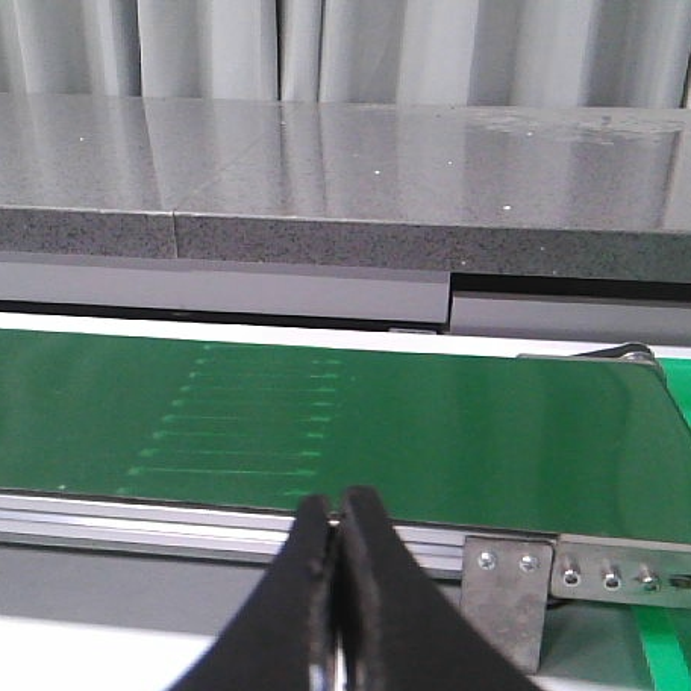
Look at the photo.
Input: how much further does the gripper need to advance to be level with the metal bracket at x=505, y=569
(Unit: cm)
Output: 14.9 cm
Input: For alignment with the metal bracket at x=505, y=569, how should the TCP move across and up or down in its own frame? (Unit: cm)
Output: Right: 6.5 cm and down: 11.5 cm
